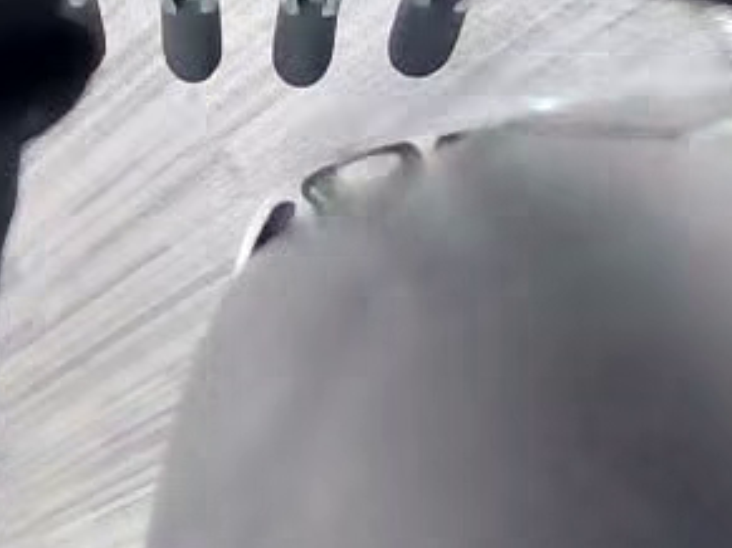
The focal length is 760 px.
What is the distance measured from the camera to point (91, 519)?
0.781 metres

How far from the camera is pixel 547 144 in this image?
0.723ft

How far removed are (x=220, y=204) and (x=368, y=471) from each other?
560 millimetres

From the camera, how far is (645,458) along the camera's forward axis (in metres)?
0.145

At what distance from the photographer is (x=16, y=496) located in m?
0.813

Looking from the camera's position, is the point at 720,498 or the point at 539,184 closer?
the point at 720,498

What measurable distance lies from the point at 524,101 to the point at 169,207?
32.4 centimetres

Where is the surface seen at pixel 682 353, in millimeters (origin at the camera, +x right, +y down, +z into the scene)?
(57, 14, 161)

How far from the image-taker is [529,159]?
8.51 inches

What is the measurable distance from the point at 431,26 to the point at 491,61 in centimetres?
47.8

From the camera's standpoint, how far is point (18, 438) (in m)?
0.802

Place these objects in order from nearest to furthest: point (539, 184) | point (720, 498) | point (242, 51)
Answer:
point (720, 498) → point (539, 184) → point (242, 51)

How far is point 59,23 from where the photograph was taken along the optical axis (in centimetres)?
5.6

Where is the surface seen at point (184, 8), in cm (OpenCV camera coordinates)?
(-3.5, -5.3, 14.5)

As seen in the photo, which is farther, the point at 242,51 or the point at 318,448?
the point at 242,51

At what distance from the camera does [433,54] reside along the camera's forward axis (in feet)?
0.509

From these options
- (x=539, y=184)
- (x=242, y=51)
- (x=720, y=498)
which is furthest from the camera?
(x=242, y=51)

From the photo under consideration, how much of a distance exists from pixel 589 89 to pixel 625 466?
488 mm

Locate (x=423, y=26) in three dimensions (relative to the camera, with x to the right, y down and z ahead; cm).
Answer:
(1.1, -4.8, 14.9)

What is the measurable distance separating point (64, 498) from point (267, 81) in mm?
494

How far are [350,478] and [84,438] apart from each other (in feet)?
2.281

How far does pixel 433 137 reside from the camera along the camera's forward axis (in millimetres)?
625
